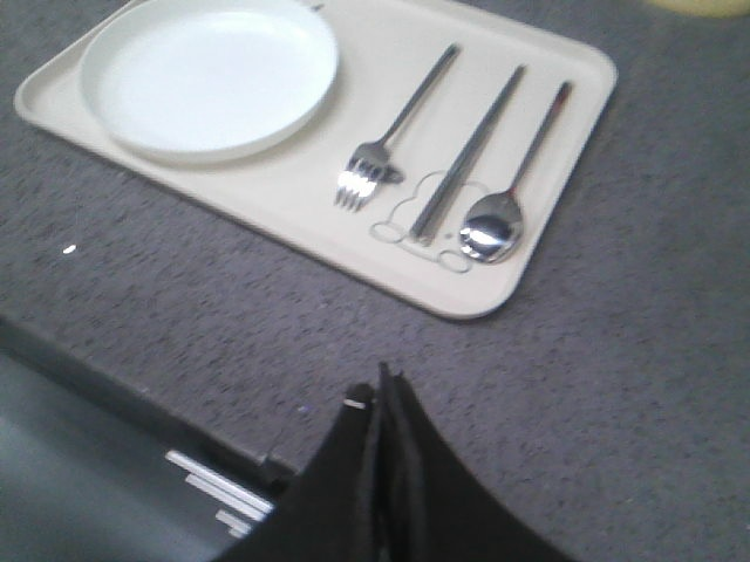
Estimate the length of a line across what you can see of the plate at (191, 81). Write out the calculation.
Physical span ≈ 18.2 cm
Opposite edges: (80, 81), (332, 81)
Span in the image = 332 − 80 = 252 px
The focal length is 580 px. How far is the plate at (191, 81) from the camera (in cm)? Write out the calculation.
Depth = focal length × physical span ÷ span in the image = 580 × 18.2 ÷ 252 = 41.9 cm
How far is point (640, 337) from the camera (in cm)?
32.7
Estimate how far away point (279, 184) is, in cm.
38.5
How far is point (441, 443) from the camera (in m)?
0.089
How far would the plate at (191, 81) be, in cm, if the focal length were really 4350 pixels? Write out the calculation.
Depth = focal length × physical span ÷ span in the image = 4350 × 18.2 ÷ 252 = 314.2 cm
